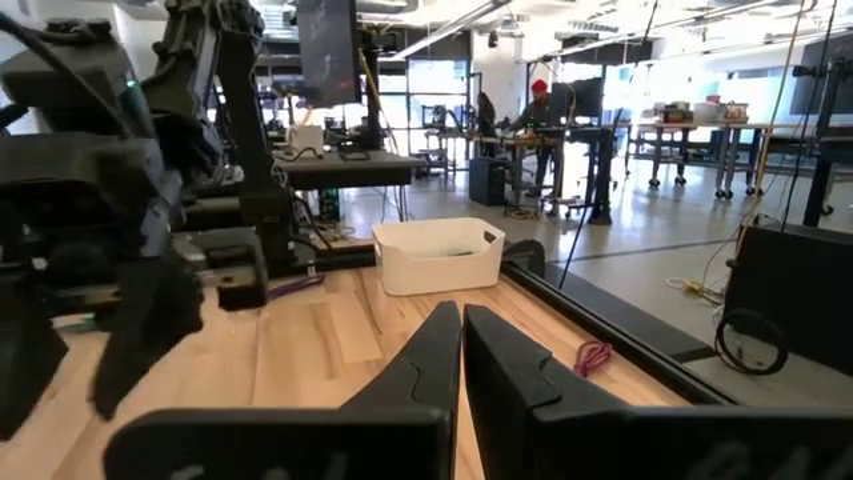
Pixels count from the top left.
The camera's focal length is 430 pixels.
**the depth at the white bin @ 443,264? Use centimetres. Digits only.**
64.3

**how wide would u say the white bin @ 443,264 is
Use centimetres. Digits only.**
19.1

